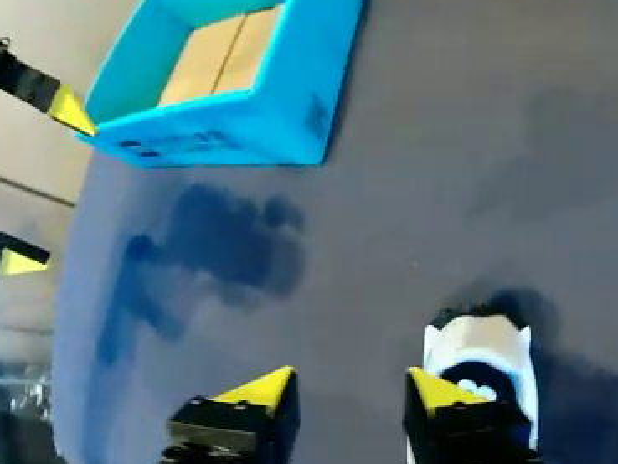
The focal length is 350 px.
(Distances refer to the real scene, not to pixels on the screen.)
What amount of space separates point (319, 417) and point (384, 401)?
0.072 metres

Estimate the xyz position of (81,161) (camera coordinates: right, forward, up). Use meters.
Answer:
(-1.252, 1.607, 0.383)

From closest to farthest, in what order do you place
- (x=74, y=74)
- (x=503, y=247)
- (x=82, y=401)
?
(x=503, y=247) → (x=82, y=401) → (x=74, y=74)

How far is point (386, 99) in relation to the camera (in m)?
0.372

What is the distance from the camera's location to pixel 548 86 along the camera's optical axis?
0.290m

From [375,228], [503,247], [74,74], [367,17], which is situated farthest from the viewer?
[74,74]

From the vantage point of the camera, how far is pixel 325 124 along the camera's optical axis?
0.375 meters

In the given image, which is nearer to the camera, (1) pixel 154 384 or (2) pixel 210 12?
(1) pixel 154 384

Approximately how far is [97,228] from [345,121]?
497 mm

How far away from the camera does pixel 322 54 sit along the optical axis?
13.60 inches

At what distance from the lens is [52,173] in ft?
4.721

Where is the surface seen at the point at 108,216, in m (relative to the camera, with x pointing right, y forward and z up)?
(-0.370, 0.572, 0.029)

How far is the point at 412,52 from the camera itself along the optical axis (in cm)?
37.2

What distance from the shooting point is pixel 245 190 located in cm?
42.8

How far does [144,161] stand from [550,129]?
0.543 m

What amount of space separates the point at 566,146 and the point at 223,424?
35.9cm

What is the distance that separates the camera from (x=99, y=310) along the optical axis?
20.92 inches

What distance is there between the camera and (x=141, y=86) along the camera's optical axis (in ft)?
1.746

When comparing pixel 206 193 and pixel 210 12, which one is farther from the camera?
pixel 210 12

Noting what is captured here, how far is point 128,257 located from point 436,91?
1.638ft

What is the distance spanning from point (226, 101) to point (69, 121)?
0.142m

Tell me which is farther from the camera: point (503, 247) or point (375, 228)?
point (375, 228)

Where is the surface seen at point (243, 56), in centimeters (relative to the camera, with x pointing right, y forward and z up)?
(-10.8, 49.6, 27.2)
